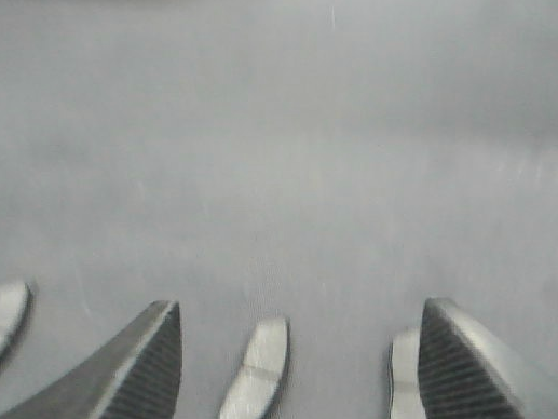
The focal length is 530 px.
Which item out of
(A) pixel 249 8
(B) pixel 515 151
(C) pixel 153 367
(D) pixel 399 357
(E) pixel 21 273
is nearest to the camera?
(C) pixel 153 367

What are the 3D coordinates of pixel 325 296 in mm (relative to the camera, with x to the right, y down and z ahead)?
(42, 78, 481)

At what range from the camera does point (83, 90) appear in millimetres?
751

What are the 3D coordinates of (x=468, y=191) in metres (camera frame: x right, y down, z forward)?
(0.203, -0.019, 0.566)

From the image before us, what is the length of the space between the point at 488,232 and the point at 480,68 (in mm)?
315

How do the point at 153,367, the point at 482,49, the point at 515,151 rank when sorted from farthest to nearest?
the point at 482,49 → the point at 515,151 → the point at 153,367

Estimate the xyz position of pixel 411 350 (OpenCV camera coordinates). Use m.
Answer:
(0.106, 0.112, 0.425)

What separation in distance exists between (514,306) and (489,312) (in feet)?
0.077

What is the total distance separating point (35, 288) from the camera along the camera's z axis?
0.510 meters

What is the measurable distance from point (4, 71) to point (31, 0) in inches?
9.40

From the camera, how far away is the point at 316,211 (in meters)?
0.559

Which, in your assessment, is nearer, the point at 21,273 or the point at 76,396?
the point at 76,396

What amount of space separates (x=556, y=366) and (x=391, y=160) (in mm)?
278

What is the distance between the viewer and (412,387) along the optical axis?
40.4 cm

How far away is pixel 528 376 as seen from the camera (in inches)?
3.39

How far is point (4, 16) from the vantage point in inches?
36.46

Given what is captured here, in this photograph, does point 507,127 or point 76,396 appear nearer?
point 76,396

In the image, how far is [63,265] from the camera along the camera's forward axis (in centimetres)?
52.8

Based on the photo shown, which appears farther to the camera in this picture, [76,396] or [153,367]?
[153,367]

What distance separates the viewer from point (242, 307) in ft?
1.575

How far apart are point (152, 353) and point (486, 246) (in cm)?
46.8

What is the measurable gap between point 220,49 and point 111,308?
0.467 meters

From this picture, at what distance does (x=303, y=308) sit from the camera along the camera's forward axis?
47.4 centimetres
